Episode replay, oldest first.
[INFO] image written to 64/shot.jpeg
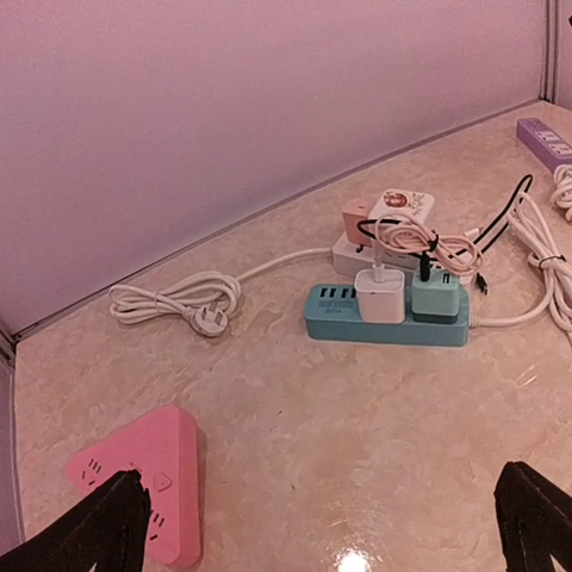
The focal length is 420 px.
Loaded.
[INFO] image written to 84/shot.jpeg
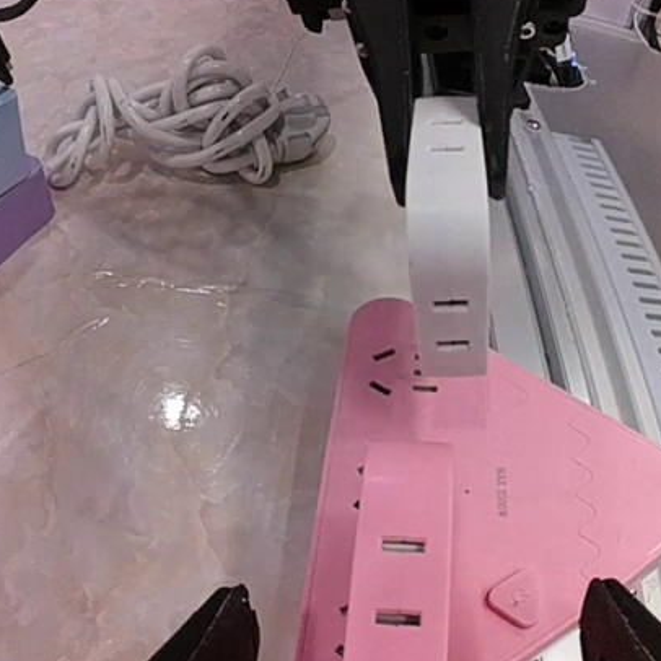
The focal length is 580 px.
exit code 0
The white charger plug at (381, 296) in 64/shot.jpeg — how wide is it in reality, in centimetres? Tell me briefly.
Roughly 4.2cm.
